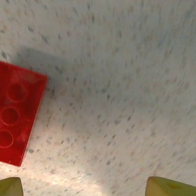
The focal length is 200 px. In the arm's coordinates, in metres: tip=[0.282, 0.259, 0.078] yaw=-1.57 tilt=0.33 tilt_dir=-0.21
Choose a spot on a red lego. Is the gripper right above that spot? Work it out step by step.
Red lego: at (10, 114)
Spot straight below the gripper: (77, 147)
Offset right in the image ≈ -0.044 m
Offset up in the image ≈ 0.030 m
Image right, in the arm's axes = (cos(yaw), sin(yaw)) = (cos(-1.57), sin(-1.57)) = (0.001, -1.000)
Image up, in the arm's axes = (-sin(yaw), cos(yaw)) = (1.000, 0.001)
Move = offset right × image right + offset up × image up = -0.044 × (0.001, -1.000) + 0.030 × (1.000, 0.001) = (0.030, 0.044) m
Target = tip + move = (0.282, 0.259) + (0.030, 0.044) = (0.312, 0.303) m
Length of the move = √(0.030² + 0.044²) = 0.053 m
Lined up (within 0.02 m)? 0.053 ≥ 0.02, so no
